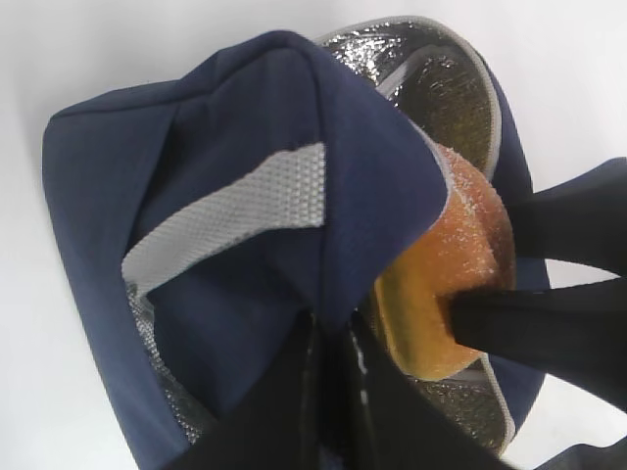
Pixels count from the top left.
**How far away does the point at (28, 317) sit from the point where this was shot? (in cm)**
32.0 cm

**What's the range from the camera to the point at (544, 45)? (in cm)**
51.1 cm

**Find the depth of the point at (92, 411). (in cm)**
33.4 cm

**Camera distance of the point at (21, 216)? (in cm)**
32.0 cm

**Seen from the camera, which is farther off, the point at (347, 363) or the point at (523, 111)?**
the point at (523, 111)

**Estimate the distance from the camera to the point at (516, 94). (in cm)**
49.5 cm

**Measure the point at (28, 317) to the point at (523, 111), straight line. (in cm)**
47.4 cm

